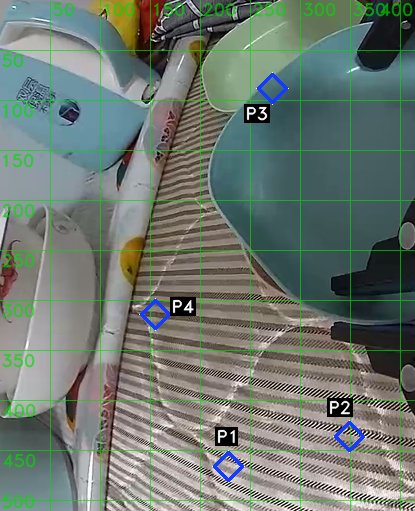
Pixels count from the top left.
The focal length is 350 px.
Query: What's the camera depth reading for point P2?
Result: The depth is 5.3 inches.
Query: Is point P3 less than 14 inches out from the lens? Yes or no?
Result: Yes.
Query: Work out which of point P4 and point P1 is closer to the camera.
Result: Point P1 is closer to the camera.
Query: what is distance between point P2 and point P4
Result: The distance is about 6.4 inches.
